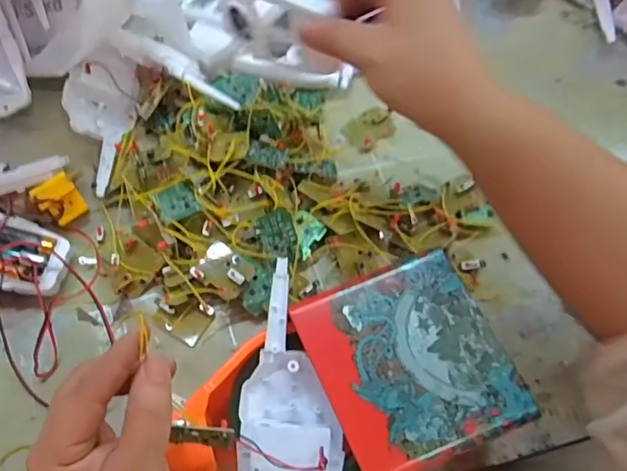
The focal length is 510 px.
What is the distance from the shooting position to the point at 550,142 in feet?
0.976

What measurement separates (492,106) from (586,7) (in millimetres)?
341

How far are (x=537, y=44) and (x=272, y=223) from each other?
0.325 m

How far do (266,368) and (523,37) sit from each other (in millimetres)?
422

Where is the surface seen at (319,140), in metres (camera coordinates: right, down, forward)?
(0.002, -0.080, 0.476)

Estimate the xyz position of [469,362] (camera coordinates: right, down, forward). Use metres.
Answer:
(0.089, 0.076, 0.305)

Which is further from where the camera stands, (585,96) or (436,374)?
(585,96)

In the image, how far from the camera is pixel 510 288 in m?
0.431

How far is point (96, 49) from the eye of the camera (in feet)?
1.506

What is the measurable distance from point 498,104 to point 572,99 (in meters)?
0.263

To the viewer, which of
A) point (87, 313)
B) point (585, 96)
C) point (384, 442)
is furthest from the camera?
point (585, 96)

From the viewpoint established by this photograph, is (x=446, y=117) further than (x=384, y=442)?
Yes

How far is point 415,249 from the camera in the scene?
0.415 meters

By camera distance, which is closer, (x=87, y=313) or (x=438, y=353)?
(x=438, y=353)

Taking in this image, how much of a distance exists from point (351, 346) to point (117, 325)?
0.202 metres

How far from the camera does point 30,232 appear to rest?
15.76 inches

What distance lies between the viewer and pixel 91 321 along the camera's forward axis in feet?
1.299

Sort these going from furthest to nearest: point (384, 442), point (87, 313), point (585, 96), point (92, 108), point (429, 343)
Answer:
1. point (585, 96)
2. point (92, 108)
3. point (87, 313)
4. point (429, 343)
5. point (384, 442)

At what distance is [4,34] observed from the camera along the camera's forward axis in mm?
444

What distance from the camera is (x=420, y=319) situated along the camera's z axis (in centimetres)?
31.6

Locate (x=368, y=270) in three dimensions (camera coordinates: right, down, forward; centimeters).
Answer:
(4.2, 3.2, 42.2)

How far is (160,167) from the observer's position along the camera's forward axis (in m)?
0.437

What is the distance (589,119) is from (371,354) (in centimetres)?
34.4
